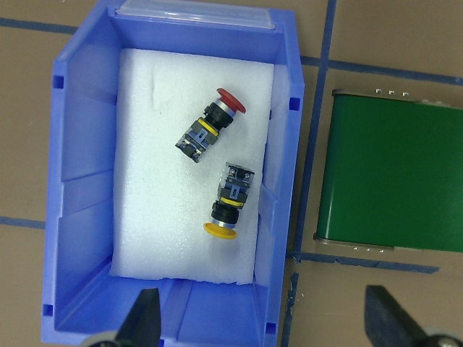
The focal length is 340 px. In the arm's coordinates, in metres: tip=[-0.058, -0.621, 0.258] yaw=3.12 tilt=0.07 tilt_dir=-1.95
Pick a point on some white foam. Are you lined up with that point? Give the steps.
White foam: pixel (164, 191)
Spot straight below the gripper: (241, 215)
Error right in the picture ≈ -0.087 m
Error up in the picture ≈ 0.030 m
Picture right, in the arm's axes = (cos(yaw), sin(yaw)) = (cos(3.12), sin(3.12)) = (-1.000, 0.022)
Picture up, in the arm's axes = (-sin(yaw), cos(yaw)) = (-0.022, -1.000)
Move = error right · picture right + error up · picture up = -0.087 · (-1.000, 0.022) + 0.030 · (-0.022, -1.000) = (0.086, -0.032) m
Goal = tip + move = (-0.058, -0.621) + (0.086, -0.032) = (0.028, -0.653) m
Length of the move = √(0.086² + (-0.032)²) = 0.092 m
Lined up (within 0.02 m)? 0.092 ≥ 0.02, so no
